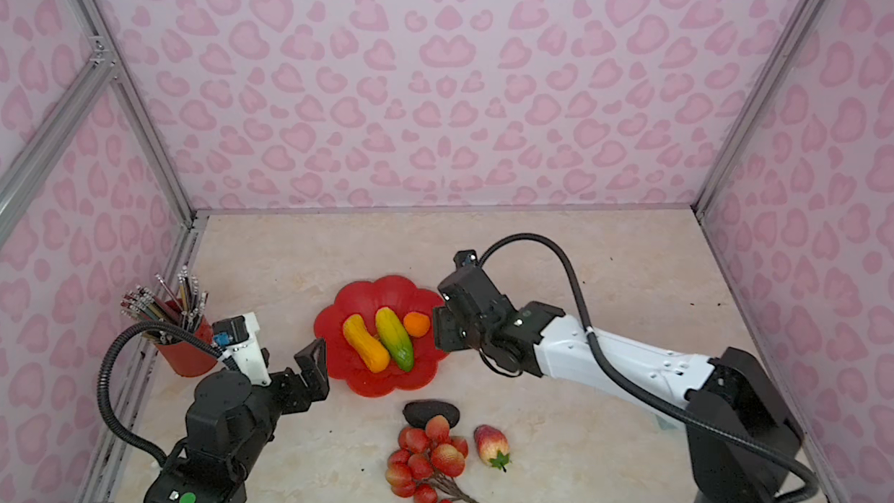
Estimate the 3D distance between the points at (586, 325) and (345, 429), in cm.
48.4
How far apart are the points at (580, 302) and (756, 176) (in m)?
0.710
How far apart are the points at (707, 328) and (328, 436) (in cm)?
73.3
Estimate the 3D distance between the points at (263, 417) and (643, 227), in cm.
93.5
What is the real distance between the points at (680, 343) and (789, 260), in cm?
25.4
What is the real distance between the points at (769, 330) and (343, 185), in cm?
93.1
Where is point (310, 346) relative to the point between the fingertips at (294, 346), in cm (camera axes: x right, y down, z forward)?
3.7, -1.0, -6.7
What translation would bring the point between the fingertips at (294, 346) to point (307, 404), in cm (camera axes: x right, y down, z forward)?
3.6, 5.8, -8.7
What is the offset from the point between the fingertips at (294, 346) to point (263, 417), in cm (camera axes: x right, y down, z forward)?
-0.6, 6.1, -13.2
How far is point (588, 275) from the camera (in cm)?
111.8
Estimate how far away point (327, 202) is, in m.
1.260
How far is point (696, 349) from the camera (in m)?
1.012
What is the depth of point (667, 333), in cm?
102.8
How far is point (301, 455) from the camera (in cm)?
88.1
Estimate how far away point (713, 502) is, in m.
0.512
